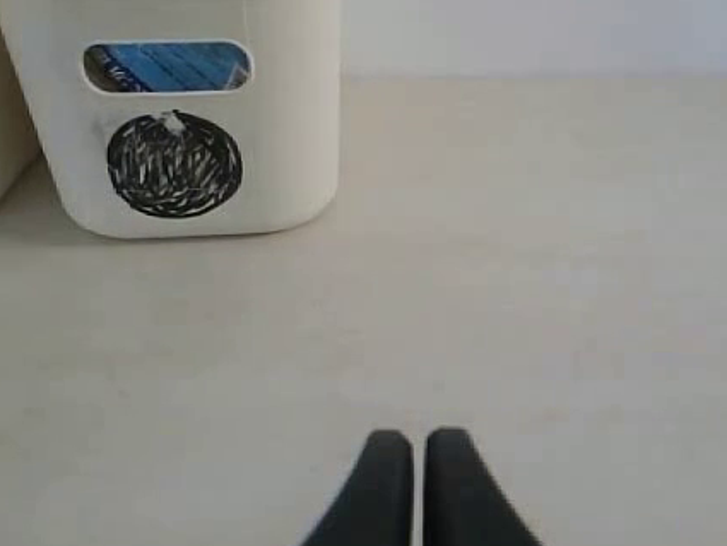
How far does the point at x=726, y=129 lie from the point of view of this shot? (Unit: centimetres) 58 centimeters
I'd like the distance from the camera to the point at x=163, y=96. (Unit: centimetres) 42 centimeters
Which one is closer up, the point at x=19, y=413 or the point at x=158, y=216? the point at x=19, y=413
